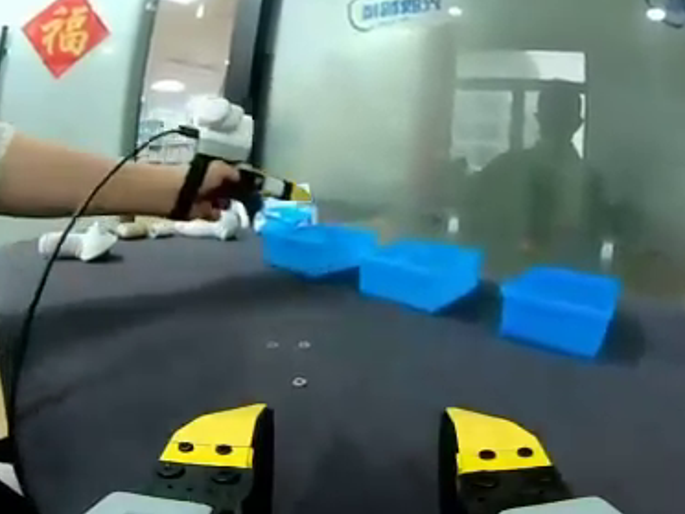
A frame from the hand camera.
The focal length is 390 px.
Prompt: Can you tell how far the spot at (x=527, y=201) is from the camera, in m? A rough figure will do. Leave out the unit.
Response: 0.62

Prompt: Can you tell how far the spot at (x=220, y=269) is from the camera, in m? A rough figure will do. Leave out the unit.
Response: 0.55

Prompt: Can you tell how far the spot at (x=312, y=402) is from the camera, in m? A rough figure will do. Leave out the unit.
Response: 0.25

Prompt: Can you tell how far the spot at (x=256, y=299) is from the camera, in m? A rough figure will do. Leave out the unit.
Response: 0.45

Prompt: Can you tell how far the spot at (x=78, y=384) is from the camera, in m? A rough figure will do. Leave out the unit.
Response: 0.22

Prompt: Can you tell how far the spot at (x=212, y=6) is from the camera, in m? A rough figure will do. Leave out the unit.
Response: 1.26

